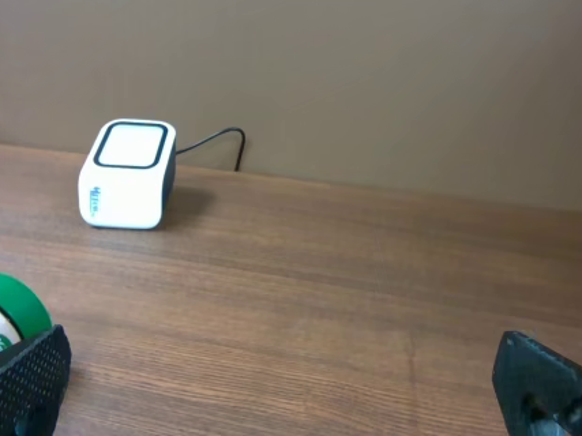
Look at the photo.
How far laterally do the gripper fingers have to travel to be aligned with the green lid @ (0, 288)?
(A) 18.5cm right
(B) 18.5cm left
B
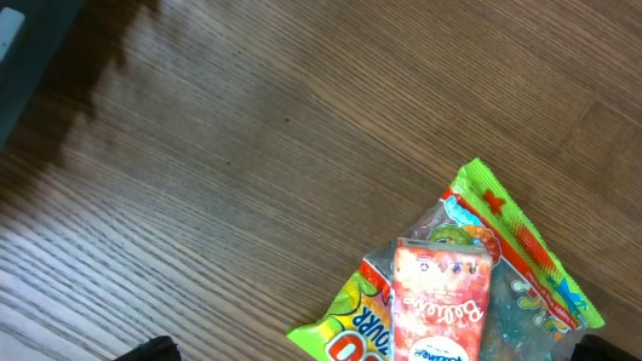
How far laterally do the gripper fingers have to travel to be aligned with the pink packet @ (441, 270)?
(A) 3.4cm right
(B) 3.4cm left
A
